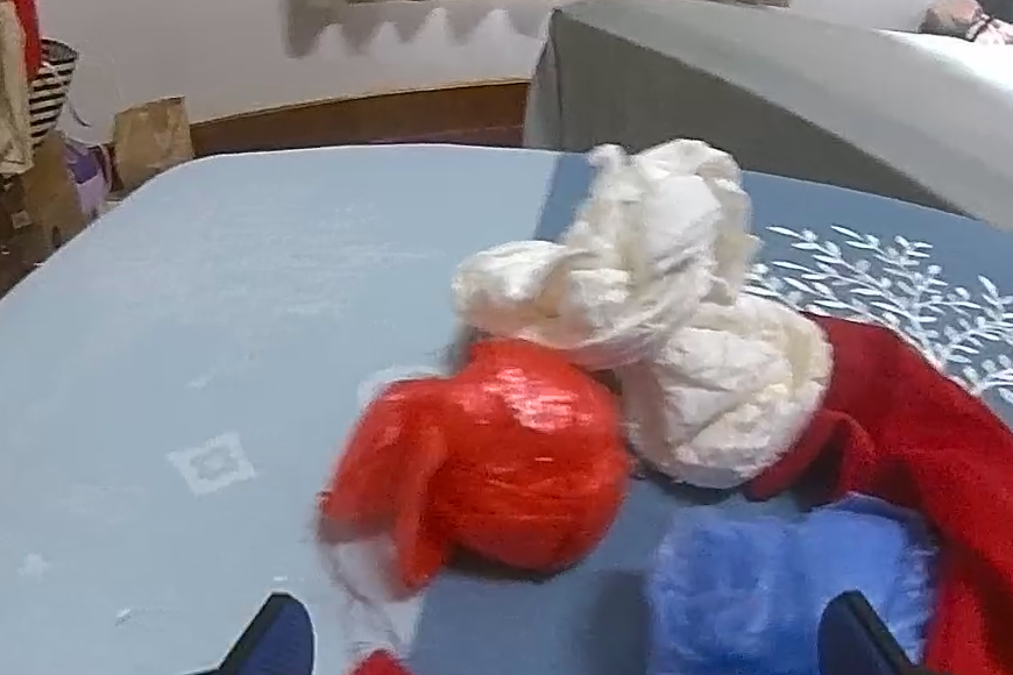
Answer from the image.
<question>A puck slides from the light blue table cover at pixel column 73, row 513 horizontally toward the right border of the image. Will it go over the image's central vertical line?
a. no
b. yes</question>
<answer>b</answer>
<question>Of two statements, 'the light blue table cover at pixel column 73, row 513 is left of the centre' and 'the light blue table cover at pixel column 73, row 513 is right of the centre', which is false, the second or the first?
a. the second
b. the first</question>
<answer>a</answer>
